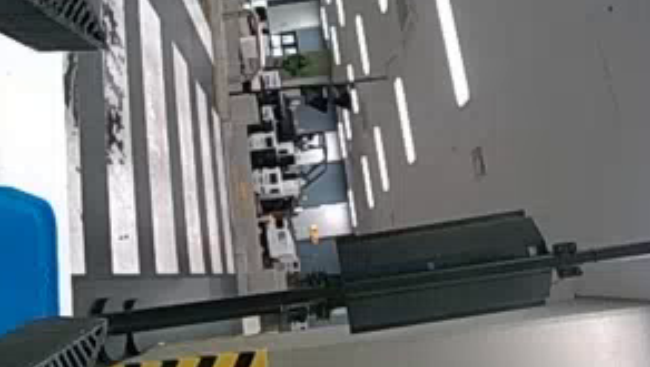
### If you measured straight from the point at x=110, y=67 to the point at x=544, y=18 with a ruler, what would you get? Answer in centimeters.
272.3

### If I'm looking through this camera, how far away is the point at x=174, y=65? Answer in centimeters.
443.1

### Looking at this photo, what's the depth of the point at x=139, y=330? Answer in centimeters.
165.4

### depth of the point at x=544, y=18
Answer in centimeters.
315.9

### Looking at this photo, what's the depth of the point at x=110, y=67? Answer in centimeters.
283.1

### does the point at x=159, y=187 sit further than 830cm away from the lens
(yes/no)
No.

